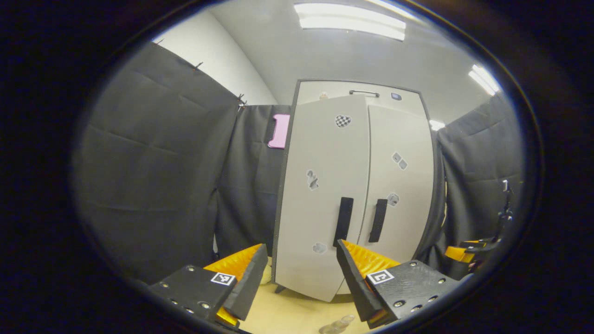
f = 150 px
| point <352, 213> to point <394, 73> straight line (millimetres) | 2491 |
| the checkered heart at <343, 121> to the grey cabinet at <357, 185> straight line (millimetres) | 237 |
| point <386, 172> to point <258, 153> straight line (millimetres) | 935 |
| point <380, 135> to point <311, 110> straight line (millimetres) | 266 |
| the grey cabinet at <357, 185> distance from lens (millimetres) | 392 |
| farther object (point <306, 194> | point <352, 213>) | point <306, 194> |
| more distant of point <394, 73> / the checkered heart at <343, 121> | point <394, 73> |
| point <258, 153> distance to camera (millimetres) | 1111 |
